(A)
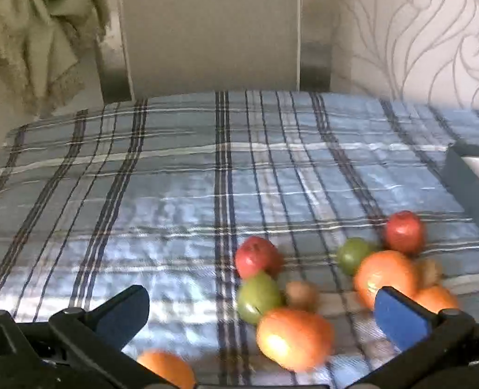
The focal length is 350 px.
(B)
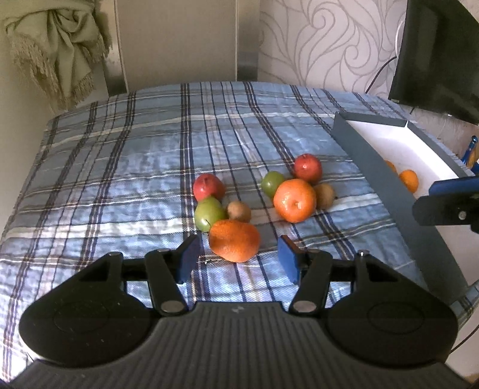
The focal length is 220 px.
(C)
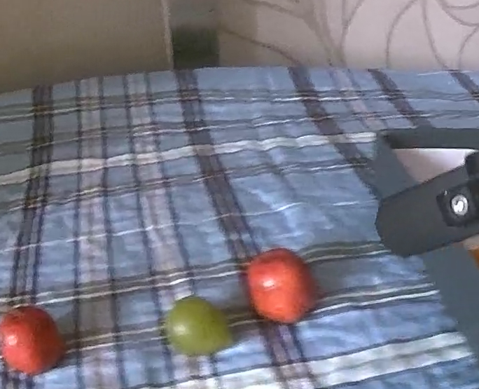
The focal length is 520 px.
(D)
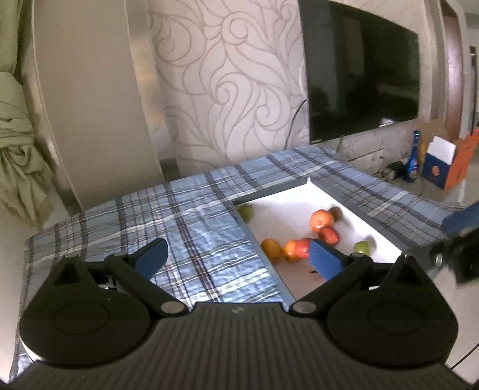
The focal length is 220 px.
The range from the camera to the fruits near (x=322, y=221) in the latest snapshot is 33.2cm.
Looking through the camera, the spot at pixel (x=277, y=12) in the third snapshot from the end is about 44.4cm away.
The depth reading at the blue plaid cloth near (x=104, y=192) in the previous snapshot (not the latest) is 34.9cm.
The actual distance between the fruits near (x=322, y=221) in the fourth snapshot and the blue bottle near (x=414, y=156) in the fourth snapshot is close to 112.8cm.
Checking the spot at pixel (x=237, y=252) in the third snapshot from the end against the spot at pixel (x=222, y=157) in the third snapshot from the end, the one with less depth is the spot at pixel (x=237, y=252) in the third snapshot from the end.
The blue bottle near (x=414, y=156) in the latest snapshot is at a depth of 99.1cm.
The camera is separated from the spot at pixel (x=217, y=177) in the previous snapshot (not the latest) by 35.9cm.
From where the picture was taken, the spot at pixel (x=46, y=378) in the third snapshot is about 21.6cm away.
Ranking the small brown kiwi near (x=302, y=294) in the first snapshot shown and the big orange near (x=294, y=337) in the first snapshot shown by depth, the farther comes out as the small brown kiwi.
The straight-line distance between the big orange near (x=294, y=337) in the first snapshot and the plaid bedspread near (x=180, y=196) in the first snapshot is 19.2cm.
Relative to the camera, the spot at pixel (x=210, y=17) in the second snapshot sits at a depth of 40.3cm.
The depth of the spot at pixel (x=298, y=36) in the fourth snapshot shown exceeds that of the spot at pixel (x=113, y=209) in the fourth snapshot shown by 17.4cm.
